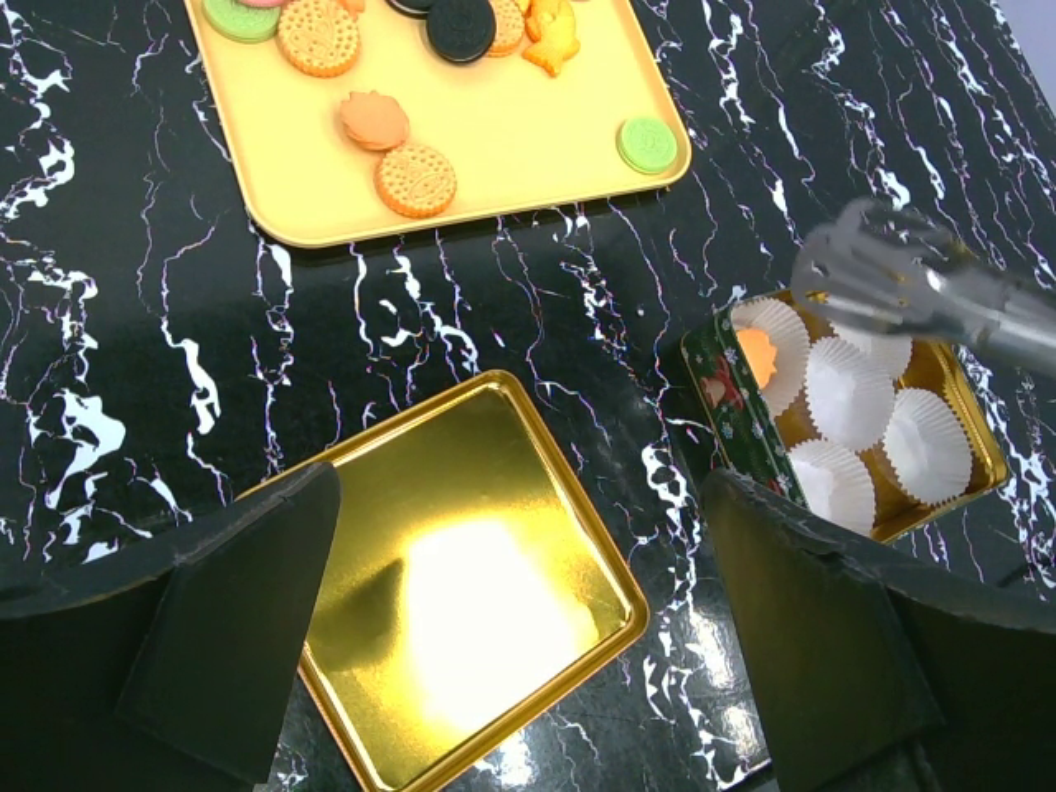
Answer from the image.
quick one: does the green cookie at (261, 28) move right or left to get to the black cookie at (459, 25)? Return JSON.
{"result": "right"}
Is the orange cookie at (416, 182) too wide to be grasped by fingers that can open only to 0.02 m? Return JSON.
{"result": true}
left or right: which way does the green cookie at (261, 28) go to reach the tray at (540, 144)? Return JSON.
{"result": "right"}
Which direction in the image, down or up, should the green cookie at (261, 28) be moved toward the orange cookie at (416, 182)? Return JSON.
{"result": "down"}
